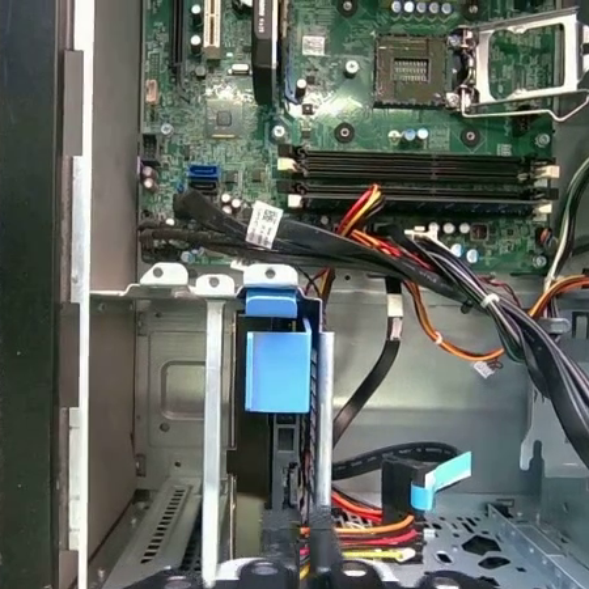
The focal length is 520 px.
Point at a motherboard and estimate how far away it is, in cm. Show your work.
Pixel: (292, 105)
Opposite edges: (143, 136), (551, 136)
Apparent size = 551 - 143 = 408 px
Actual size: about 23.9 cm
Distance = focal length * actual size / apparent size = 520 * 23.9 / 408 = 30.5 cm
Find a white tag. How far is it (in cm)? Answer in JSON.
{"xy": [263, 225], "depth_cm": 23.4}
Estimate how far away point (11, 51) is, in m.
0.149
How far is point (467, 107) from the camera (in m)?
0.302
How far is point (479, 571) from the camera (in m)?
0.254
